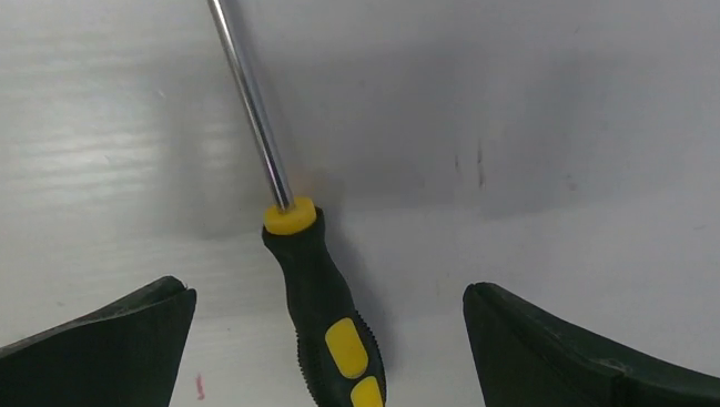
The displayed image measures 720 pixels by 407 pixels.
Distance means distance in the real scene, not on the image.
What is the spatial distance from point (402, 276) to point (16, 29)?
5.80 inches

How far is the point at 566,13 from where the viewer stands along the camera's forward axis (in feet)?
0.482

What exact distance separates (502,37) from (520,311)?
84mm

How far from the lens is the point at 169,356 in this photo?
12.2 centimetres

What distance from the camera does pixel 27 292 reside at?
0.166m

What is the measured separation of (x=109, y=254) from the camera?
0.537 feet

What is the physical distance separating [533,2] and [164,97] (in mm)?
112

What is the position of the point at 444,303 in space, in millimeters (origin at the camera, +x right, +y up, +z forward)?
(35, -41, 199)

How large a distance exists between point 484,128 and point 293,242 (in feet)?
0.240

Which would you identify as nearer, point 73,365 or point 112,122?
point 73,365

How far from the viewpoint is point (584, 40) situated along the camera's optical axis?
0.152 meters

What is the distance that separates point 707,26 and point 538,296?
0.111m

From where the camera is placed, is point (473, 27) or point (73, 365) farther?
point (473, 27)

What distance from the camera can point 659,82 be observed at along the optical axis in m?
0.163

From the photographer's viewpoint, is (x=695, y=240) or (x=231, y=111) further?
(x=695, y=240)

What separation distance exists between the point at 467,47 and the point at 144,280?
0.137 m

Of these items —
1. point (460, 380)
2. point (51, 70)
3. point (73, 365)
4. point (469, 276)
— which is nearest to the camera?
point (73, 365)

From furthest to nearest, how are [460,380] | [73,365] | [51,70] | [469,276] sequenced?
[460,380]
[469,276]
[51,70]
[73,365]

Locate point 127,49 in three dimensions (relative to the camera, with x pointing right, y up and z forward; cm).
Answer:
(-6.5, 4.3, 13.2)

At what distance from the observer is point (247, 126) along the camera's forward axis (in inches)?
5.87

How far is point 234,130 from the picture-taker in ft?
0.489

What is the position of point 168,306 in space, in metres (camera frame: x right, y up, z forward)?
(-0.050, -0.027, 0.122)

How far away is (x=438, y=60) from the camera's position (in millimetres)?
148
